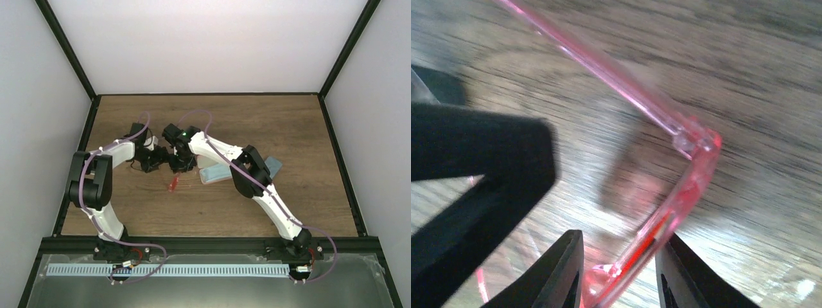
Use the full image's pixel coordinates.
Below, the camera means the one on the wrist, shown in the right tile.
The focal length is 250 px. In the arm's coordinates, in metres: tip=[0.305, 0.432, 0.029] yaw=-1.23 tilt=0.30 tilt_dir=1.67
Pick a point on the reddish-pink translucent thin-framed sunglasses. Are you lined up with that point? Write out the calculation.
Reddish-pink translucent thin-framed sunglasses: at (694, 154)
Going straight down, the gripper lands at: (627, 224)
Error right in the image ≈ 0.023 m
Error up in the image ≈ 0.035 m
Image right, in the arm's axes = (cos(yaw), sin(yaw)) = (cos(-1.23), sin(-1.23)) = (0.334, -0.942)
Image up, in the arm's axes = (-sin(yaw), cos(yaw)) = (0.942, 0.334)
Move = error right × image right + error up × image up = 0.023 × (0.334, -0.942) + 0.035 × (0.942, 0.334) = (0.041, -0.010) m
Goal = tip + move = (0.305, 0.432) + (0.041, -0.010) = (0.346, 0.422) m
Length of the move = √(0.041² + (-0.010)²) = 0.042 m
Lined up (within 0.02 m)? 0.042 ≥ 0.02, so no
